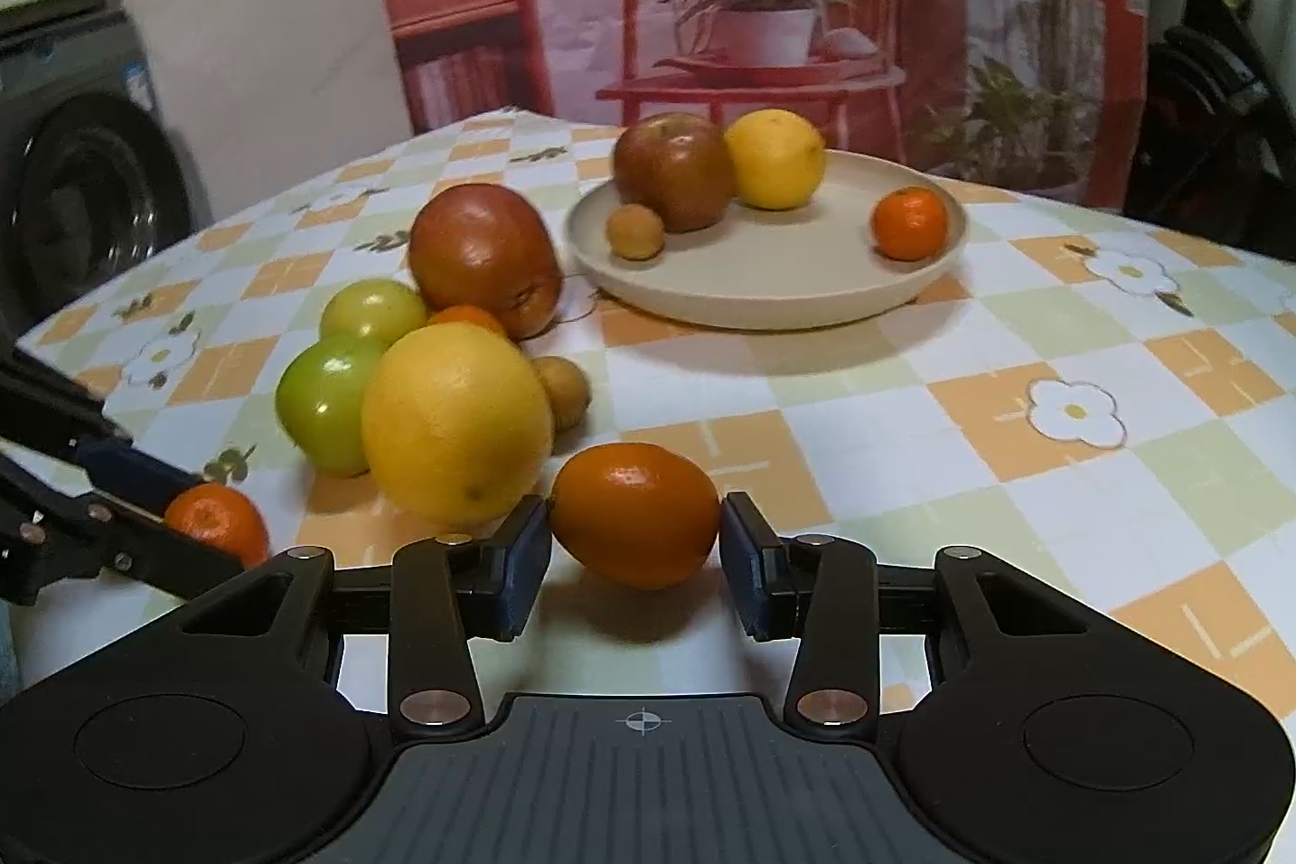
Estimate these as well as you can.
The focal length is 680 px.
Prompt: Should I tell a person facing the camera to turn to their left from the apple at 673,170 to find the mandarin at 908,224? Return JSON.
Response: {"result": "yes"}

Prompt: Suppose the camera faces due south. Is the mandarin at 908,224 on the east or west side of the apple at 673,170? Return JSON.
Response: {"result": "west"}

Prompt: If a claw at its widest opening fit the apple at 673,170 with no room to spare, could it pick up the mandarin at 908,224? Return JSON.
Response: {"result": "yes"}

